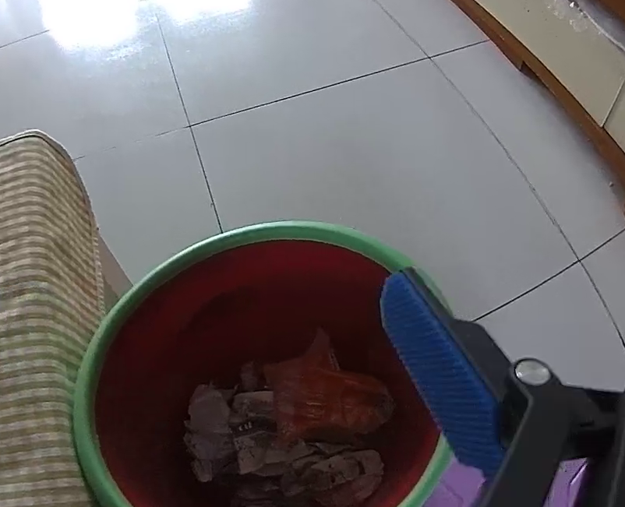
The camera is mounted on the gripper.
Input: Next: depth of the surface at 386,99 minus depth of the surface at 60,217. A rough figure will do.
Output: About 65 cm.
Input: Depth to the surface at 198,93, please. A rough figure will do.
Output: About 103 cm.
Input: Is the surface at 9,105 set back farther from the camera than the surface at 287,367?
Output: Yes.
